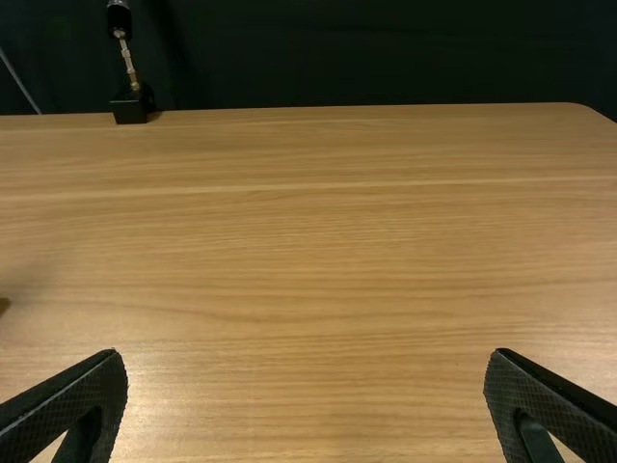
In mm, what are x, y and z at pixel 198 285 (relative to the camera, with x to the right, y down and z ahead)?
(-84, 42, 301)

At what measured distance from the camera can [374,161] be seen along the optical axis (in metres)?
0.456

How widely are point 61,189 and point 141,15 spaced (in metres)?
0.348

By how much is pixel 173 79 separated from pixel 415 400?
2.088 ft

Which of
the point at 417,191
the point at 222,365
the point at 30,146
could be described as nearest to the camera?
the point at 222,365

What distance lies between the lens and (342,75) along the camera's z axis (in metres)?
0.637

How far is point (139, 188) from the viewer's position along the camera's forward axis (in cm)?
41.4

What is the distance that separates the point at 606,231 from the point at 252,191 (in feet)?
1.150

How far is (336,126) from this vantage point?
533 millimetres

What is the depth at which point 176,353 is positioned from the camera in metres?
0.253

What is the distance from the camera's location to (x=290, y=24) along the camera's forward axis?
23.34 inches

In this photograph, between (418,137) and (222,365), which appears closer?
(222,365)

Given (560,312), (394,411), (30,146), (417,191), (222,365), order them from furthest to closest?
1. (30,146)
2. (417,191)
3. (560,312)
4. (222,365)
5. (394,411)

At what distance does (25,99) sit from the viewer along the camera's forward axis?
24.45 inches

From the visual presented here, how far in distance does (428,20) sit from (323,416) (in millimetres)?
600

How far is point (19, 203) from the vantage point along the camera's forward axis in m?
0.396

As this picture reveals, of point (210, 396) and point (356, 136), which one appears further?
point (356, 136)

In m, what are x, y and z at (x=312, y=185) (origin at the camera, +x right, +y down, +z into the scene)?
(0.011, -0.052, 0.414)

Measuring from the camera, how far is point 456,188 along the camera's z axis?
409mm

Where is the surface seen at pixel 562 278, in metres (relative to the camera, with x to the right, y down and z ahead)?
(0.213, 0.037, 0.303)

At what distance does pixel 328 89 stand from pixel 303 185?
313 millimetres

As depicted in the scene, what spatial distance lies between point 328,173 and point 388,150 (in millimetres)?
98

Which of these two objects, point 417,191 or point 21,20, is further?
point 21,20
